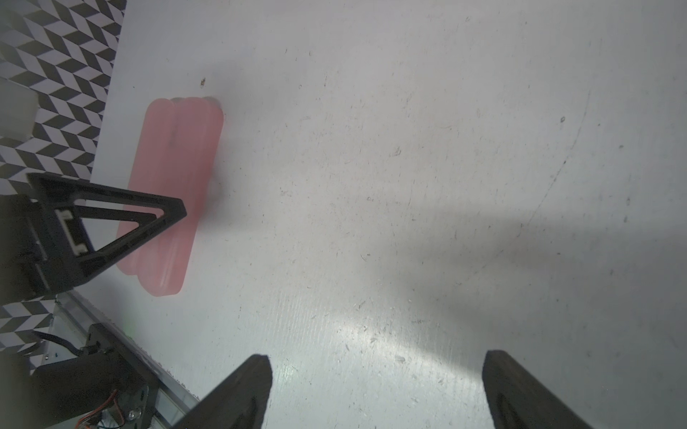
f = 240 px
Compare the depth of point column 552, row 190 and the cases seen at column 175, row 178. Which is farther?
cases seen at column 175, row 178

In this picture, how far from the camera is point column 212, row 324 in centimetres? Digits only.
23.4

quick q: point column 205, row 298 under 17 cm from the cam?
Nope

Depth comparison between point column 225, row 306 and point column 382, row 350: which is farther?
point column 225, row 306

What depth would a depth sensor at the camera report for point column 505, row 24 in centimetres? Digits only.
14.9

